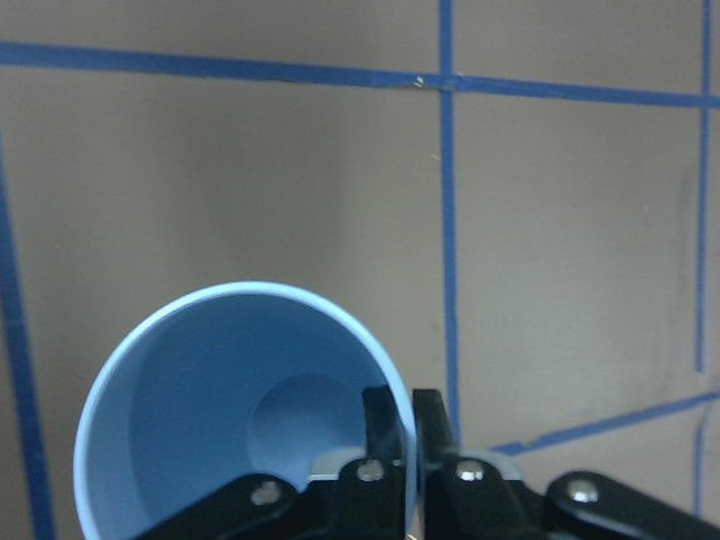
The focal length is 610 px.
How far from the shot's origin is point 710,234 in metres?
0.493

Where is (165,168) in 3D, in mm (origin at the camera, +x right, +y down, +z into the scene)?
(-96, -50, 303)

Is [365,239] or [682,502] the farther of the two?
[682,502]

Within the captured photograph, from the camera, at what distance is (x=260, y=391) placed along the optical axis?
0.236m

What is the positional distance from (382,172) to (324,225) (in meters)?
0.048

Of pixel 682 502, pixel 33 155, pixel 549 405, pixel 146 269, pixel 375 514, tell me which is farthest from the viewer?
pixel 682 502

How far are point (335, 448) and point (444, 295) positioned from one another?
0.533 ft

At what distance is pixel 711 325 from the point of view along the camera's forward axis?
50.3cm

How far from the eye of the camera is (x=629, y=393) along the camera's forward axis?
18.32 inches

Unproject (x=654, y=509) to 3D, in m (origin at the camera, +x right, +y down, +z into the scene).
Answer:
(0.049, 0.040, 0.100)

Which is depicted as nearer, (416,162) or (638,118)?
(416,162)

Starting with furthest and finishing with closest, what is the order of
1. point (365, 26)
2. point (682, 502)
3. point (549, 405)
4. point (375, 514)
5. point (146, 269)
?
1. point (682, 502)
2. point (549, 405)
3. point (365, 26)
4. point (146, 269)
5. point (375, 514)

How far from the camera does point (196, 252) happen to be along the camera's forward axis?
1.028 feet

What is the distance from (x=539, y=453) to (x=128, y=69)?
1.162ft

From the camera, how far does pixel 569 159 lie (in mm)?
420

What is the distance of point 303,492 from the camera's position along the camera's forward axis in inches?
4.32

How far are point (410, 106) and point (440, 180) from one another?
48 millimetres

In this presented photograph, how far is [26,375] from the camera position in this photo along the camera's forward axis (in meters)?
0.283

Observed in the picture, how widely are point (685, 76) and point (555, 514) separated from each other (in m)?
0.460

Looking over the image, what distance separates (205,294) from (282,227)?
15.8cm

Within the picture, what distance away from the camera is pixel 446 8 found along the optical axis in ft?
1.203

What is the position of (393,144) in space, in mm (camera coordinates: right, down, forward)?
(19, -74, 358)
